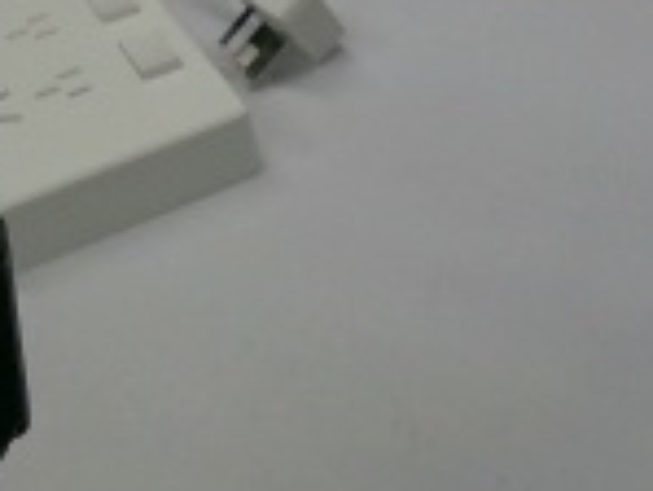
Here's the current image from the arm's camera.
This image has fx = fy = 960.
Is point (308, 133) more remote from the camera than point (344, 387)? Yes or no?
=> Yes.
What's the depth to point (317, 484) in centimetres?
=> The depth is 22.2 centimetres.
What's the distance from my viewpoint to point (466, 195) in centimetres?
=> 28.7 centimetres from the camera.
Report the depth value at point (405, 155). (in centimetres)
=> Looks like 30.4 centimetres.
